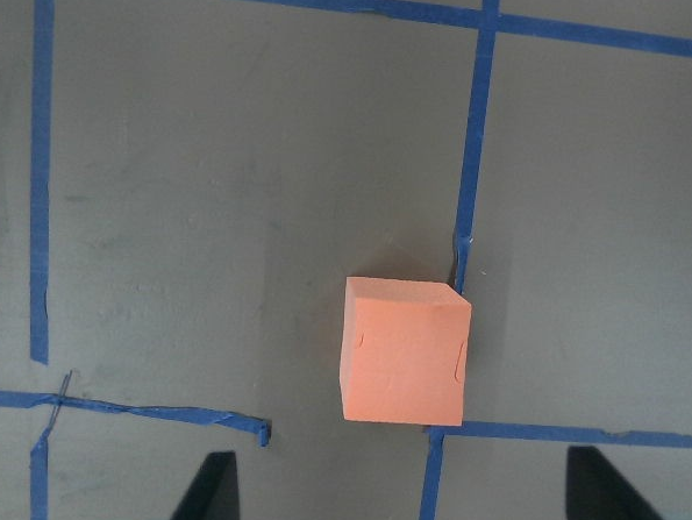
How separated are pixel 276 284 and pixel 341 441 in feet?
0.35

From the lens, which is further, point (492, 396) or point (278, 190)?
point (492, 396)

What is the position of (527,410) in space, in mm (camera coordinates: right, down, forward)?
(113, 94, 333)

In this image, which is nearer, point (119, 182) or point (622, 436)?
point (119, 182)

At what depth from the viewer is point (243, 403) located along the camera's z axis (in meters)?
0.32

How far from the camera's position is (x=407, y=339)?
10.33 inches

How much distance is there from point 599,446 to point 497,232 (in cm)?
15.5

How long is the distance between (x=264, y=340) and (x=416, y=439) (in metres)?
0.11

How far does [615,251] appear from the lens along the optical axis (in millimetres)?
321

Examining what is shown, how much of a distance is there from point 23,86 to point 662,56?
0.35 metres

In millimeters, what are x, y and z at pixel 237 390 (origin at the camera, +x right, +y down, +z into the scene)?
(-64, 78, 322)

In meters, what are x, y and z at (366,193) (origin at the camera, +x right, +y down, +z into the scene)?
(0.012, -0.038, 0.310)

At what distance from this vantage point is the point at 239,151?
0.30m

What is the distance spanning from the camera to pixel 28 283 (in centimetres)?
30.8

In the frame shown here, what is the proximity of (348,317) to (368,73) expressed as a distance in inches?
5.31

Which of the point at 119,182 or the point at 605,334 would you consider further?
the point at 605,334

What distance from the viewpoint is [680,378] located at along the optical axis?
33.4cm

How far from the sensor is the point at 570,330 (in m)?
0.33

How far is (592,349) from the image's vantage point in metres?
0.33

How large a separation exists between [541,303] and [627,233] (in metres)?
0.07

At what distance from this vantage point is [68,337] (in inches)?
12.34
